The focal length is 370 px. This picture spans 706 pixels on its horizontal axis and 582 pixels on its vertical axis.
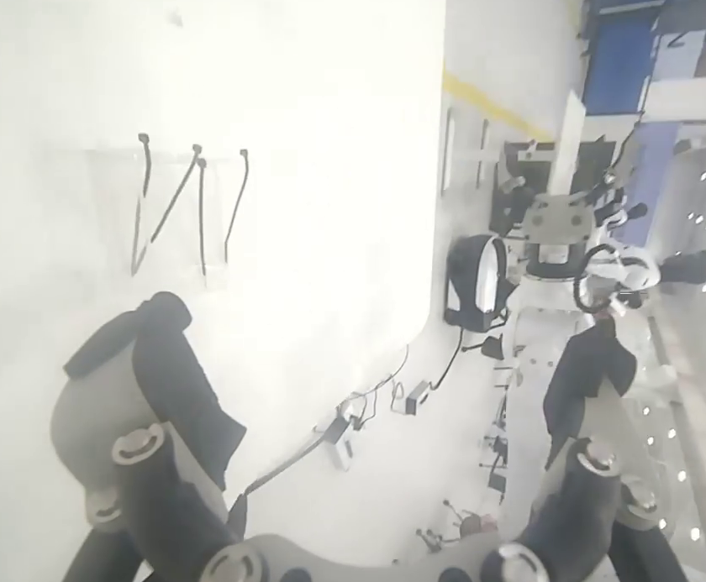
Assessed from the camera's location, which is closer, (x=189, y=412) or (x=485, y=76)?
(x=189, y=412)

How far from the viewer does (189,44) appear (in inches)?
11.58

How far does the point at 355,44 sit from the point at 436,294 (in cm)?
221.2

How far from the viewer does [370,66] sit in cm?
47.2

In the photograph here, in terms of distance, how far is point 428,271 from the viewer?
0.723 metres

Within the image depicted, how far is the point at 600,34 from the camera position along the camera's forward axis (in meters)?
4.800

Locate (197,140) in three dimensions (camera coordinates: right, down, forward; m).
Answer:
(-0.116, -0.112, 0.307)

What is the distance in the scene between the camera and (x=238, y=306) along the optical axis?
35.8cm

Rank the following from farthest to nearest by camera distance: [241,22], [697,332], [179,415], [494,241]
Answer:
[697,332]
[494,241]
[241,22]
[179,415]

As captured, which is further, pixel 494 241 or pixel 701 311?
pixel 701 311

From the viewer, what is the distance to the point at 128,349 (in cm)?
9.8

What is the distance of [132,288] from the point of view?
279 mm

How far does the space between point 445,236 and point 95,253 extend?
8.024ft

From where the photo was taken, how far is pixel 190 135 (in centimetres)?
30.3

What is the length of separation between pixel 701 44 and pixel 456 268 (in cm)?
508.2

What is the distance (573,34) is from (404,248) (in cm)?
565.3

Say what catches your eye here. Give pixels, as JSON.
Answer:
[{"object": "zip ties", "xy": [202, 212]}]

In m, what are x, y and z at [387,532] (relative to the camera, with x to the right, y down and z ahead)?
(0.260, 1.775, 2.588)
